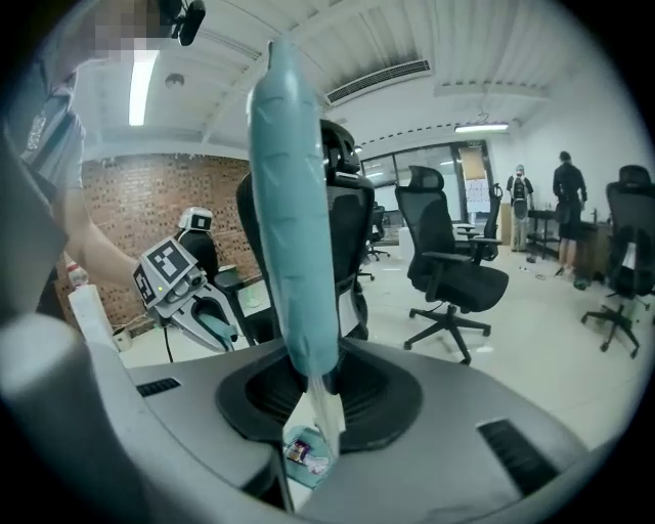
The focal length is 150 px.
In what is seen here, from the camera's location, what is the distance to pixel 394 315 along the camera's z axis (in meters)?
1.27

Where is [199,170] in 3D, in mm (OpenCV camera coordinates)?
(-1990, -1427, 1885)

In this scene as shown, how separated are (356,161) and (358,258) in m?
0.38

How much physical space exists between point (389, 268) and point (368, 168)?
3.17 meters

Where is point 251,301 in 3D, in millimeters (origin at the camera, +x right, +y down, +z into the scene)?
(-944, 561, 1896)

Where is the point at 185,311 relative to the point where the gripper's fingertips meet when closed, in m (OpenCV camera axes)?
(-0.201, 0.027, 0.076)

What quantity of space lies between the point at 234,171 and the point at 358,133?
2824 mm

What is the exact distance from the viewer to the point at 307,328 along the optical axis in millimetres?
71

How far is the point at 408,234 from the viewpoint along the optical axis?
2760 mm

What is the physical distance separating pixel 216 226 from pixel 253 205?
2568mm

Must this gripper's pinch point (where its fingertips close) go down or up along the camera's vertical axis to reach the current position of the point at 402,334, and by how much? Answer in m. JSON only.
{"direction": "down", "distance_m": 0.517}

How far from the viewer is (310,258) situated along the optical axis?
0.07m

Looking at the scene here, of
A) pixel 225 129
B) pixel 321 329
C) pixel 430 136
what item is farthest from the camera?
pixel 430 136

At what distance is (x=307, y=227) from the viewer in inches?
2.50

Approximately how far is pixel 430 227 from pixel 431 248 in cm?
13.8

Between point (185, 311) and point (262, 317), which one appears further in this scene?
point (262, 317)

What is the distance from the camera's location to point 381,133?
2.99 m

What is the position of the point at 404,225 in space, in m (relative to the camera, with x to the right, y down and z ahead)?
(2.226, -0.906, 3.864)

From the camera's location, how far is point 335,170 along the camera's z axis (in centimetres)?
35.1

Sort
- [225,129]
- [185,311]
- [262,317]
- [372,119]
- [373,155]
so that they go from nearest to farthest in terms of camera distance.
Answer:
[185,311]
[262,317]
[225,129]
[372,119]
[373,155]

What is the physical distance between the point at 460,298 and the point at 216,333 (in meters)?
0.90

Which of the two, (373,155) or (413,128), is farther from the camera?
(373,155)

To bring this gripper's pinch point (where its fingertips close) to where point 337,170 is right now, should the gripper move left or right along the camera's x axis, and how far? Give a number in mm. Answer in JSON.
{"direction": "right", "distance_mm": 43}

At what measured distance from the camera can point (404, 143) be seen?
3146 millimetres

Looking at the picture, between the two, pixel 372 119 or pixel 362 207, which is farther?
pixel 372 119

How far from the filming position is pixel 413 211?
87.0cm

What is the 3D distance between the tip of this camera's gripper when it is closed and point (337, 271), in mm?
481
